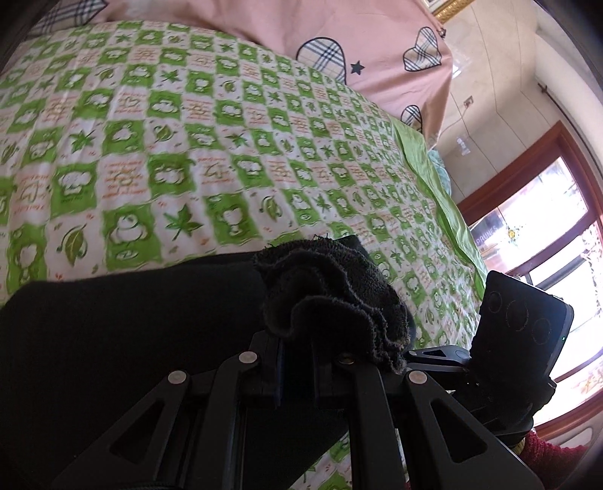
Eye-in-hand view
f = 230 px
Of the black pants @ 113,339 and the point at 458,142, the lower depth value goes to the black pants @ 113,339.
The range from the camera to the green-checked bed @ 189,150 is 173 mm.
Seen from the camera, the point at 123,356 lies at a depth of 80 mm.
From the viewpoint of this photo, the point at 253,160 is 221 mm away.
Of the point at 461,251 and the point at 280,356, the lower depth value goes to the point at 280,356.
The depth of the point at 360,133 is 415 mm.
